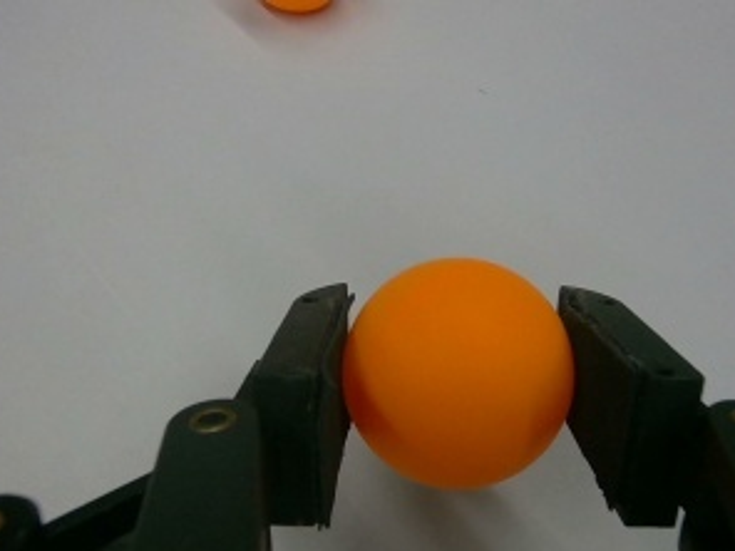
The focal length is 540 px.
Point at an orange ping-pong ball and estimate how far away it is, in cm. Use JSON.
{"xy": [458, 366], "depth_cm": 6.9}
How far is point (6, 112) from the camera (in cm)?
17.5
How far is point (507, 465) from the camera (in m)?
0.073
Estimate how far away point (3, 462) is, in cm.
12.5
